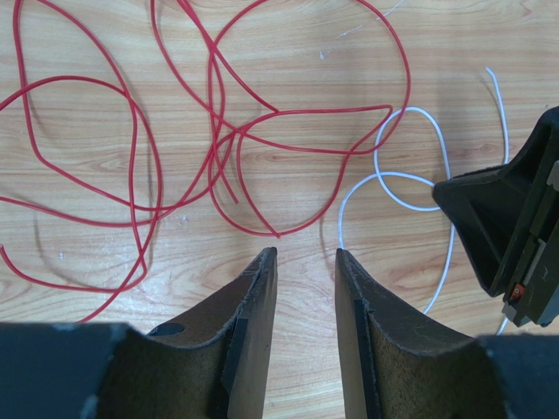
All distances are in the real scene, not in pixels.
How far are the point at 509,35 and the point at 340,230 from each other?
175 mm

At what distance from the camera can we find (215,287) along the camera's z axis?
0.223 m

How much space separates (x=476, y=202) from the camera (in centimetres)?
19.1

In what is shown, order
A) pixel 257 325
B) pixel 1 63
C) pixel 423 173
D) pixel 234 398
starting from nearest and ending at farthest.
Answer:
pixel 234 398, pixel 257 325, pixel 1 63, pixel 423 173

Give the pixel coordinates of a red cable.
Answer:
(332, 114)

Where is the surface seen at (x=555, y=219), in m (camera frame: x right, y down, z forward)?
(0.105, 0.004, 0.135)

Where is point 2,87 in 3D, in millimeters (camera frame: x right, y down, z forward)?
(-138, -61, 198)

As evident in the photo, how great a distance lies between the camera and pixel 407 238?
0.790 feet

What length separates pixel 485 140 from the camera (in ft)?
0.802

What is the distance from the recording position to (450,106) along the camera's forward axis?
238 mm

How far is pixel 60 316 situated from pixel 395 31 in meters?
0.253

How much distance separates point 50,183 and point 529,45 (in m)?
0.308

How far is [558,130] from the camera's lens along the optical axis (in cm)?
12.0

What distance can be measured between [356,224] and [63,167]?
0.166 metres

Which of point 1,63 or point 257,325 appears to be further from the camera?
point 1,63

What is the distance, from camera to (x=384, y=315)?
0.269 ft

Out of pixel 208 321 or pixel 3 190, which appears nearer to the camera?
pixel 208 321

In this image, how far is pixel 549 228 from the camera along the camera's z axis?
137 mm
